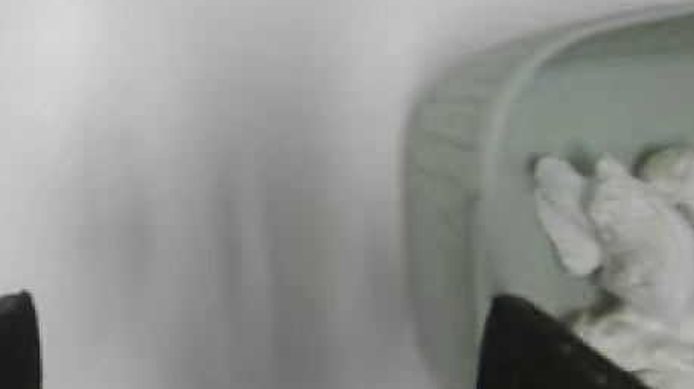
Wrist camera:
How far is the waste paper at 653,254 from where the picture was taken? Measure in mm. Roughly is fine.
Estimated at 255 mm.

Please say whether the waste paper at 653,254 lies to the right of the robot's hand. Yes or no?
Yes

